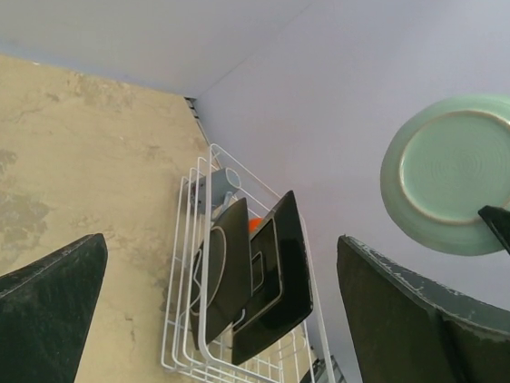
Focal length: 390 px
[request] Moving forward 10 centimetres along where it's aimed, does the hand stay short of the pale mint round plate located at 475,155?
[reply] Yes.
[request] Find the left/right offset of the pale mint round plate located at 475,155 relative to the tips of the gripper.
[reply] Right by 27.1 centimetres.
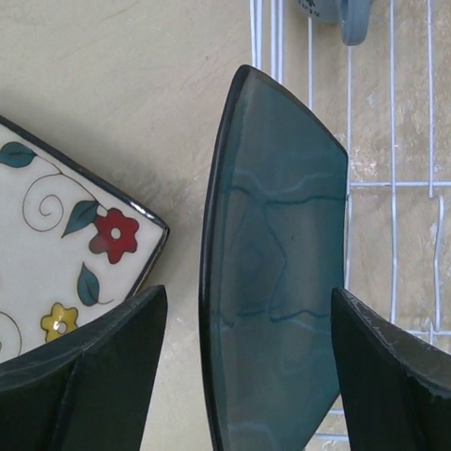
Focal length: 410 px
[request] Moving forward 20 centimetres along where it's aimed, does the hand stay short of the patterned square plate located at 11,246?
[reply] No.
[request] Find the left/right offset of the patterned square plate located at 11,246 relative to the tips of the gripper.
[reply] Left by 19.0 centimetres.
